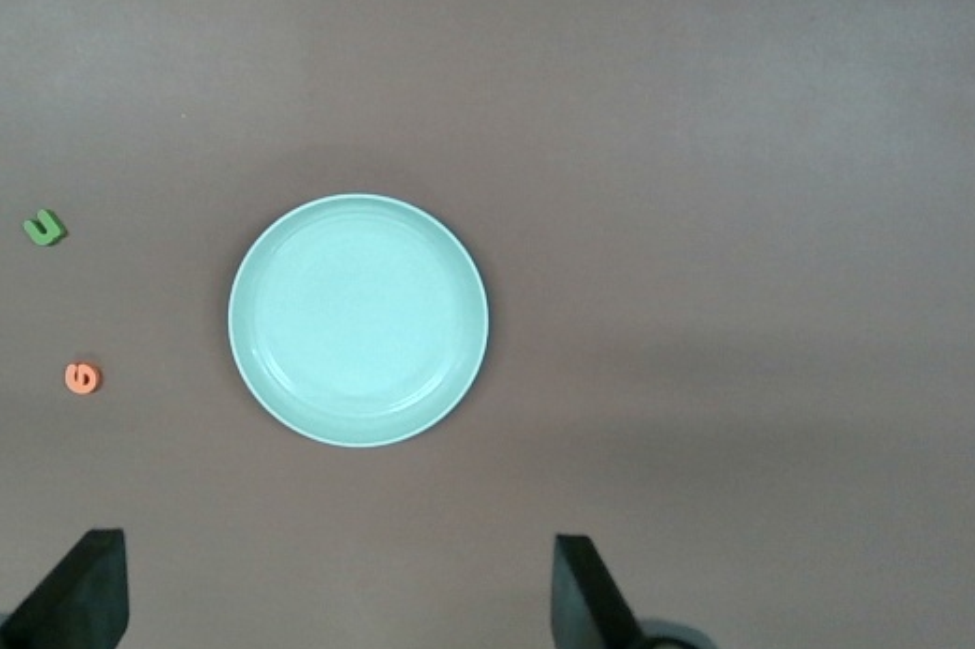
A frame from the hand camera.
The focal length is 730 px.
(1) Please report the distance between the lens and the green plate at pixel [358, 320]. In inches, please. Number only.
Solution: 23
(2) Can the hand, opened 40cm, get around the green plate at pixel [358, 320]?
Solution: yep
